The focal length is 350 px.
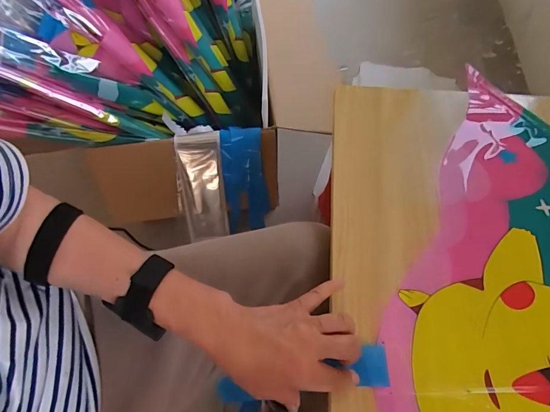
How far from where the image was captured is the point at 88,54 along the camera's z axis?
2.183 feet

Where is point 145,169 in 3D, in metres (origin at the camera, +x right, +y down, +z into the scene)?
(-0.278, -0.078, 0.760)

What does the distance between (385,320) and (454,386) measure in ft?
0.293

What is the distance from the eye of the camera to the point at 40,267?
1.056 feet

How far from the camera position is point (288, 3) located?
102.4 cm

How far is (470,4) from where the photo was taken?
4.447ft

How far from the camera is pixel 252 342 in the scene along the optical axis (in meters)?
0.310

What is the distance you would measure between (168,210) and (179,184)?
0.072 metres

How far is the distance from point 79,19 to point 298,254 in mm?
568

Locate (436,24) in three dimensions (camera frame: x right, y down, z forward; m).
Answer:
(0.658, -0.742, 1.446)

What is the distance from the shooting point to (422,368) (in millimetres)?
379

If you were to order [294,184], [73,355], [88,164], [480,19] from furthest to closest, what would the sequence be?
[480,19], [294,184], [88,164], [73,355]

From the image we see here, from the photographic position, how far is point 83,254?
31.3cm

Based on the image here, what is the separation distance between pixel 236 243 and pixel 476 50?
1.345 meters

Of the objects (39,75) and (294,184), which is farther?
(294,184)

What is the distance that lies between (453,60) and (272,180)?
3.412ft

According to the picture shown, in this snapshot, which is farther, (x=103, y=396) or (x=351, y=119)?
(x=351, y=119)

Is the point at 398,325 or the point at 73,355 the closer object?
the point at 73,355

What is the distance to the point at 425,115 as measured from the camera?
20.77 inches

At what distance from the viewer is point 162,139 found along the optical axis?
726 mm

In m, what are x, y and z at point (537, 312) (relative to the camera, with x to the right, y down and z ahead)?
(0.297, 0.121, 0.401)

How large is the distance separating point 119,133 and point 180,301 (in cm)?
49.5

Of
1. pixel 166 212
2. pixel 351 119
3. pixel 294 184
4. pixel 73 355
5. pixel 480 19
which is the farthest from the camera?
pixel 480 19
